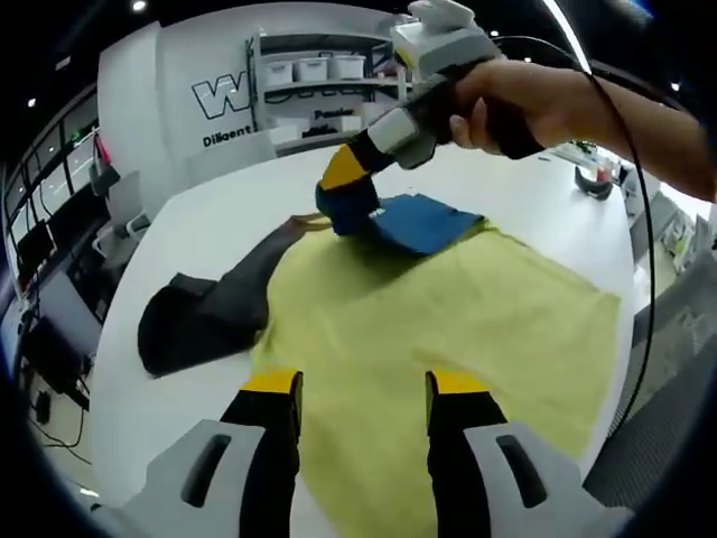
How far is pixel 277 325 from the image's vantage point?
0.648ft

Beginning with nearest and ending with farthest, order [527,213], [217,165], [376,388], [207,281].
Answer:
1. [376,388]
2. [207,281]
3. [527,213]
4. [217,165]

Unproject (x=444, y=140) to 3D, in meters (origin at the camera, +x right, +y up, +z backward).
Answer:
(0.058, 0.092, -0.147)

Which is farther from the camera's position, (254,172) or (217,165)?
(217,165)

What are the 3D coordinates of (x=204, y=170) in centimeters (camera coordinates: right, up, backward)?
(-70.0, 42.9, -81.0)

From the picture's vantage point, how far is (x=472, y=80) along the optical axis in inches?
4.18

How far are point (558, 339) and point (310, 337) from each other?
22.5 centimetres

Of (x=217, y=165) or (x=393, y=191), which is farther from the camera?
(x=217, y=165)

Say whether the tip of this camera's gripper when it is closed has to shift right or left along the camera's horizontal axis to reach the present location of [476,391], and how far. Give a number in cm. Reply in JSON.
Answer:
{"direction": "right", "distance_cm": 5.0}

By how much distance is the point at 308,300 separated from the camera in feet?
0.726

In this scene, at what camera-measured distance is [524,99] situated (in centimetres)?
9.6

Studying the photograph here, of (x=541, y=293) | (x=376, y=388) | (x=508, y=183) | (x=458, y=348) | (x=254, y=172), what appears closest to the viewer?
(x=376, y=388)

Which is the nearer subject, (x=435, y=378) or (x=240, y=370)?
(x=435, y=378)

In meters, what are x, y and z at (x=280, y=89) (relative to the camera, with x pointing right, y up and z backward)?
(-0.694, 1.503, -1.483)

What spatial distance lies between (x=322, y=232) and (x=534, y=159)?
122.0 centimetres

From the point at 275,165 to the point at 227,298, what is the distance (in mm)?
728

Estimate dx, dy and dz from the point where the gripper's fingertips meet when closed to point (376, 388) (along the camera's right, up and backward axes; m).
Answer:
(0.012, -0.032, -0.025)

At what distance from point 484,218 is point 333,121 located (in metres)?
2.414

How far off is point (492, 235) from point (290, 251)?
27.3 cm

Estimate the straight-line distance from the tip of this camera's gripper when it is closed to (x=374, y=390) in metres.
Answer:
0.042

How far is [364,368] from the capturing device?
163 millimetres

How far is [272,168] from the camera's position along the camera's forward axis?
2.434 ft

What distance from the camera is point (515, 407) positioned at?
0.121 meters

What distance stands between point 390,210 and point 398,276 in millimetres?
158

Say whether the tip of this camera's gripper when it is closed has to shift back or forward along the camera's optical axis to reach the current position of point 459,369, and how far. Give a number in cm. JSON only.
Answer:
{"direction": "forward", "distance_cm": 3.0}

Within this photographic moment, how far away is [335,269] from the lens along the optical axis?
0.255 m

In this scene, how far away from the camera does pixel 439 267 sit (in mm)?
250
